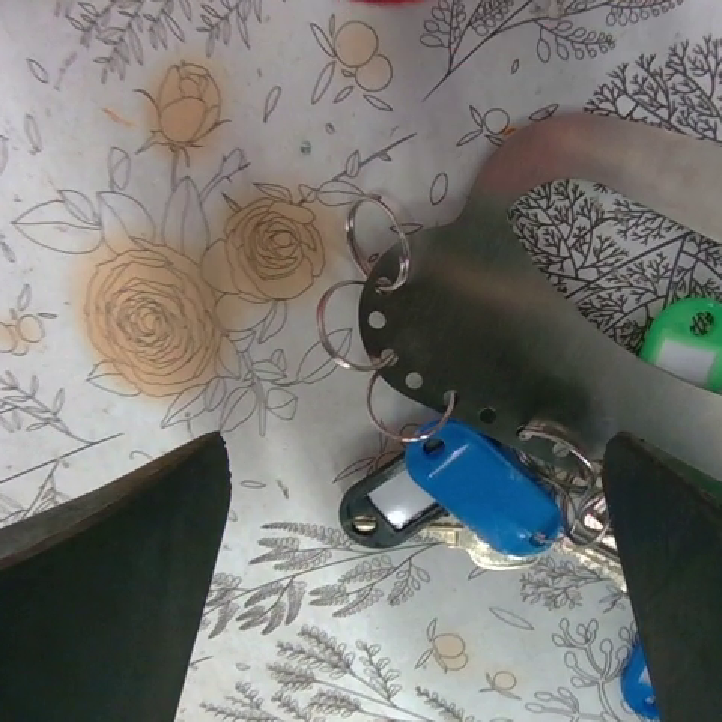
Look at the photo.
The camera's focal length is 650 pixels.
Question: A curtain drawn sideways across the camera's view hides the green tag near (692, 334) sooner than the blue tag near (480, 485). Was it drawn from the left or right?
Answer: right

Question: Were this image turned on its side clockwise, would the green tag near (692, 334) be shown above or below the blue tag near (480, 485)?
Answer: below

